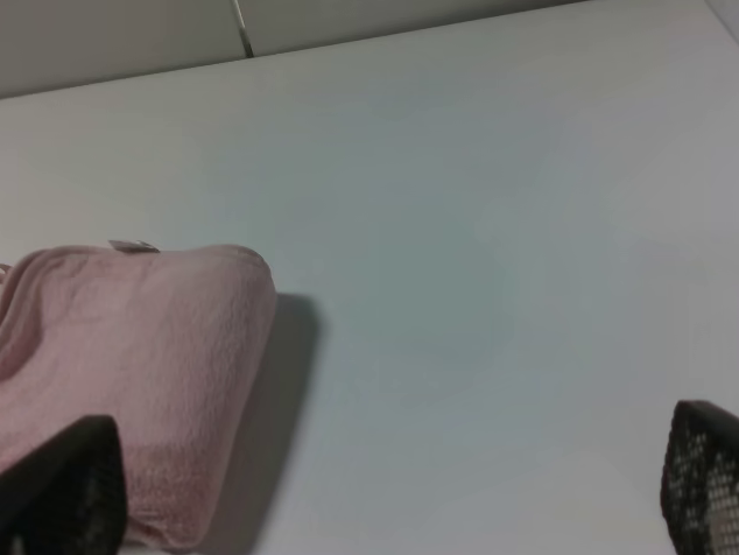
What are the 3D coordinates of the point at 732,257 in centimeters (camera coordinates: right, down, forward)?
(22.0, -1.2, 43.0)

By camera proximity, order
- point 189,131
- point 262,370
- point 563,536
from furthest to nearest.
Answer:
point 189,131 → point 262,370 → point 563,536

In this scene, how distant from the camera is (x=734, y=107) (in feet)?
1.69

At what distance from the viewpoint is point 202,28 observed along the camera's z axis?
61.6 cm

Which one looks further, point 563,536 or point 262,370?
point 262,370

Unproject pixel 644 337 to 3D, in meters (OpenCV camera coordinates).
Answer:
(0.156, 0.034, 0.403)

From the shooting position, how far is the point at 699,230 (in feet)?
1.47

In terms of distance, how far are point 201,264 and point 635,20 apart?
1.398 ft

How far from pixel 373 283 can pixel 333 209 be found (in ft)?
0.25

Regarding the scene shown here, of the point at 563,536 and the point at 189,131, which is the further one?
the point at 189,131

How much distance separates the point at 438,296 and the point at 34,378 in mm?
247

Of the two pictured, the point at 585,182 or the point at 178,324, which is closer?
the point at 178,324

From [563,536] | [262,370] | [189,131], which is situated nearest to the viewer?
[563,536]

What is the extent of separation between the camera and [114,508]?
4.50 inches

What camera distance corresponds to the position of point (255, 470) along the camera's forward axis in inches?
15.13

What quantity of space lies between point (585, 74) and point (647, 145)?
93 mm

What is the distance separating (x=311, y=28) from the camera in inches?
24.63

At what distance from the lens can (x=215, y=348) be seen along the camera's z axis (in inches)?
14.77

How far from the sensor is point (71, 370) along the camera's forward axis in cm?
40.9

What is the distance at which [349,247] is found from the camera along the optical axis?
0.48m

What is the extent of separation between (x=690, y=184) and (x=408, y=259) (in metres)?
0.19

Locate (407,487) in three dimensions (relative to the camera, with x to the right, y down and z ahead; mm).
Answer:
(20, 109, 366)

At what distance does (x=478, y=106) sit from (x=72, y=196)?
325 millimetres
